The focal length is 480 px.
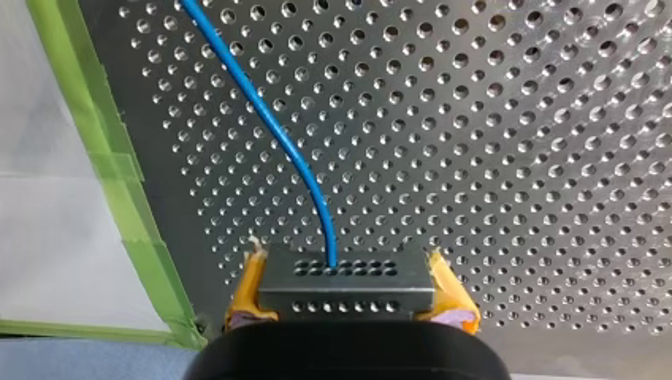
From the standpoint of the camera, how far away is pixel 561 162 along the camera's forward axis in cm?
31.4

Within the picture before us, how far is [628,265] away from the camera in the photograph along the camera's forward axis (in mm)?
351

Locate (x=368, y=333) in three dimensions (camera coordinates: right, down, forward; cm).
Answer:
(0.5, 2.3, 8.3)

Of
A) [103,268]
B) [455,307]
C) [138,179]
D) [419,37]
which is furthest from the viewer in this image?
[103,268]

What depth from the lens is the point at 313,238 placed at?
39.6 cm

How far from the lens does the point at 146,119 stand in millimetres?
355

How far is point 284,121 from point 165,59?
0.291 feet

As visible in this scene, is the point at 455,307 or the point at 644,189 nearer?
the point at 455,307

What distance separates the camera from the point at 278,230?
15.53 inches

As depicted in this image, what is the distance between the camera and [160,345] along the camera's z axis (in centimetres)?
54.1

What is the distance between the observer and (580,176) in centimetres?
31.7

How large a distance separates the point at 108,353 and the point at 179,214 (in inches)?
10.52

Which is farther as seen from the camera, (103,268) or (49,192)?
(103,268)

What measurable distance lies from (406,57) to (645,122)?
0.496 ft

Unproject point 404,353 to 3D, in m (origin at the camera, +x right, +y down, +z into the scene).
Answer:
(0.011, 0.025, 0.078)

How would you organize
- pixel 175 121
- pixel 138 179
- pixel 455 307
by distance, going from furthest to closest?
pixel 138 179
pixel 175 121
pixel 455 307

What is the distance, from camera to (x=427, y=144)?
12.77 inches

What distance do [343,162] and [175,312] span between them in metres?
0.265

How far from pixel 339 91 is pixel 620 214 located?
20.9 centimetres

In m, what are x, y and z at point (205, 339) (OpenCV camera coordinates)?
(-0.140, 0.144, 0.506)

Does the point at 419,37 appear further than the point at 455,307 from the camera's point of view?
Yes

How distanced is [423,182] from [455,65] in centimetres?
8.6

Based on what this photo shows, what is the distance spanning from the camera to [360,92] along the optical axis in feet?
1.021
